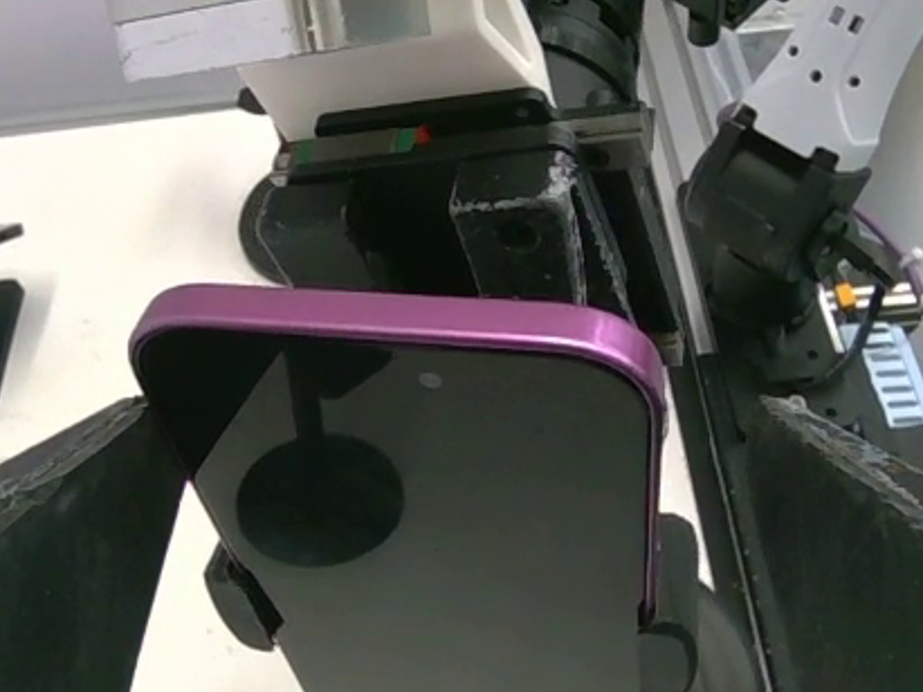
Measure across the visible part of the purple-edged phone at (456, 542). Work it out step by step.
Real span ≈ 6.8 cm
Endpoints: (219, 528), (649, 554)
Apparent span = √((649 − 219)² + (554 − 528)²) = 431 px
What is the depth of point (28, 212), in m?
0.722
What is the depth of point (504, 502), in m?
0.141
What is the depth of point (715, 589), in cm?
52.0
